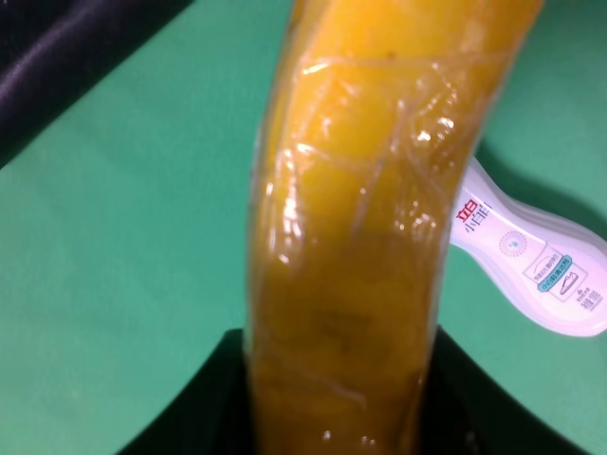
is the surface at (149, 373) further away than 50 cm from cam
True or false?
false
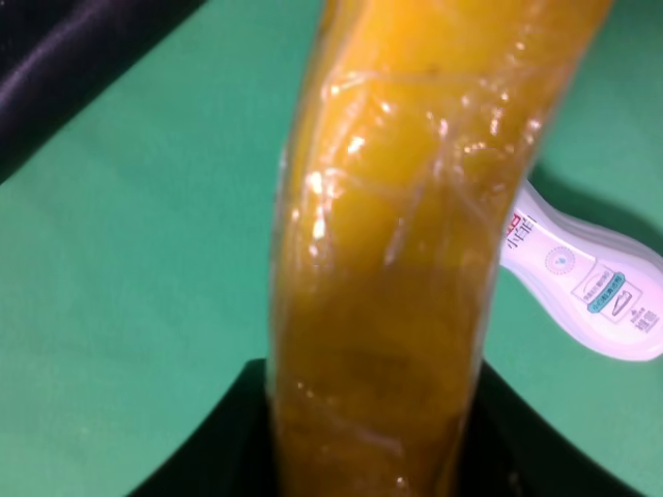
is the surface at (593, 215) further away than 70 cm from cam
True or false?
false
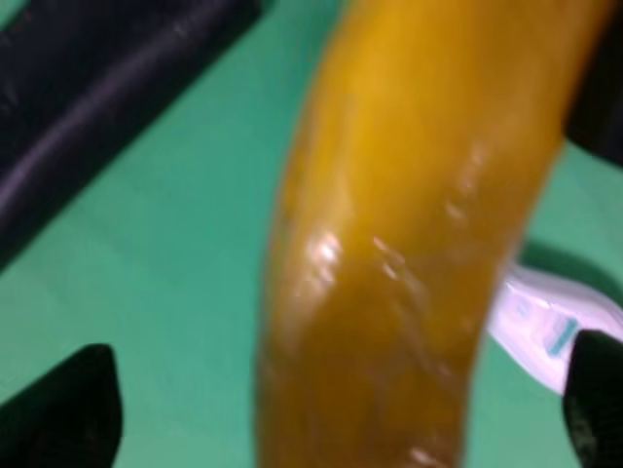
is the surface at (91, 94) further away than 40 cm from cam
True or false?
false
